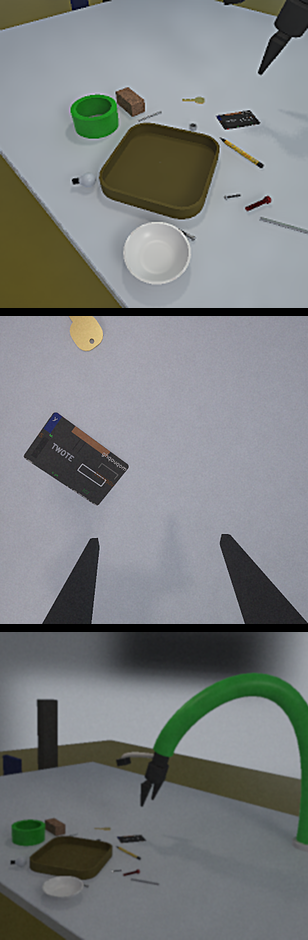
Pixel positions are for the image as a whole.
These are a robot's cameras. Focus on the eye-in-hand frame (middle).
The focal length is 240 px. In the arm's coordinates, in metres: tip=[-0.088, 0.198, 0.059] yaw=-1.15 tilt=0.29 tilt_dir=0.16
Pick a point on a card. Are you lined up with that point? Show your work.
Card: at (75, 459)
Where the gripper would land: (140, 473)
Gap right in the picture ≈ -0.062 m
Gap up in the picture ≈ 0.019 m
Picture right, in the arm's axes = (cos(yaw), sin(yaw)) = (cos(-1.15), sin(-1.15)) = (0.408, -0.913)
Picture up, in the arm's axes = (-sin(yaw), cos(yaw)) = (0.913, 0.408)
Move = gap right × picture right + gap up × picture up = -0.062 × (0.408, -0.913) + 0.019 × (0.913, 0.408) = (-0.008, 0.064) m
Target = tip + move = (-0.088, 0.198) + (-0.008, 0.064) = (-0.096, 0.262) m
Distance to move = √((-0.008)² + 0.064²) = 0.064 m
Lined up (within 0.02 m)? 0.064 ≥ 0.02, so no
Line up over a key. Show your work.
Key: at (82, 327)
Where the gripper would land: (140, 473)
Gap right in the picture ≈ -0.042 m
Gap up in the picture ≈ 0.131 m
Picture right, in the arm's axes = (cos(yaw), sin(yaw)) = (cos(-1.15), sin(-1.15)) = (0.408, -0.913)
Picture up, in the arm's axes = (-sin(yaw), cos(yaw)) = (0.913, 0.408)
Move = gap right × picture right + gap up × picture up = -0.042 × (0.408, -0.913) + 0.131 × (0.913, 0.408) = (0.102, 0.092) m
Target = tip + move = (-0.088, 0.198) + (0.102, 0.092) = (0.014, 0.290) m
Distance to move = √(0.102² + 0.092²) = 0.137 m
Lined up before the move (within 0.02 m)? 0.137 ≥ 0.02, so no
